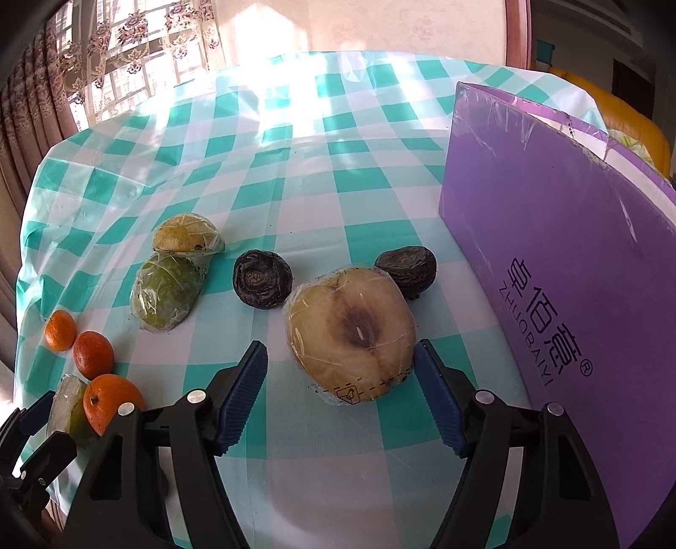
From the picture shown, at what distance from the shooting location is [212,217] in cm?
24.8

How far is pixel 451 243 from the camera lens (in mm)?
192

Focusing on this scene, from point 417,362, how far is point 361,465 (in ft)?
0.185

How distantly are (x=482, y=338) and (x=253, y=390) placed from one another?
0.128 m

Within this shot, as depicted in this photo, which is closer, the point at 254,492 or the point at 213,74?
the point at 254,492

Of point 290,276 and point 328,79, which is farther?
point 328,79

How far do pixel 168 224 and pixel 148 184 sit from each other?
1.061ft

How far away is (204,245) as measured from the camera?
0.544ft

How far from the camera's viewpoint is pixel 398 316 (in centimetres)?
10.7

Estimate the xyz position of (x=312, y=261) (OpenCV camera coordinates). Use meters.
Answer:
(-0.020, -0.014, 0.189)

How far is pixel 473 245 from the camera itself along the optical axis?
16.1 cm

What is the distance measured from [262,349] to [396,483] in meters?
0.089

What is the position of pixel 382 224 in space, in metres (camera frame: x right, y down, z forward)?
(0.035, -0.047, 0.213)

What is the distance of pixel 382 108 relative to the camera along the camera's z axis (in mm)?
409

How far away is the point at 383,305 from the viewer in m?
0.107

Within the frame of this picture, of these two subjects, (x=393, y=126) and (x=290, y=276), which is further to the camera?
(x=393, y=126)

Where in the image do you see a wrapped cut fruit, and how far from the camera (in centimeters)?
(350,333), 10.1 centimeters

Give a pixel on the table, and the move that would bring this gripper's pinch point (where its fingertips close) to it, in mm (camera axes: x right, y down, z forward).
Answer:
(296, 169), offset (-55, -175, 173)

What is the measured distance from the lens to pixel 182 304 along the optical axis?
15.7 cm
